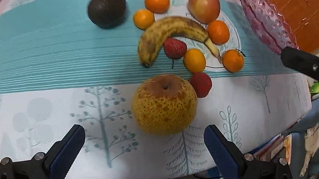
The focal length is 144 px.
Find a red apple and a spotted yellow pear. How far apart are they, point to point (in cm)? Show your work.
Red apple: pixel (204, 6), depth ≈ 22.0 cm
Spotted yellow pear: pixel (164, 104), depth ≈ 14.1 cm
Gap in the image plane ≈ 19.3 cm
Depth gap = 22.0 - 14.1 = 7.9 cm
Straight-line distance = √(gap in the image plane² + depth gap²) = √(19.3² + 7.9²) = 20.9 cm
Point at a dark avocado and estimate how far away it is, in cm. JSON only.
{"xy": [106, 8], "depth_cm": 17.8}
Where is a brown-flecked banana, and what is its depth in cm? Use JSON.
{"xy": [172, 34], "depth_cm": 21.1}
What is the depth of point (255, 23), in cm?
21.6
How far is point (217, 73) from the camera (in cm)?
22.6
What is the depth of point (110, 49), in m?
0.212
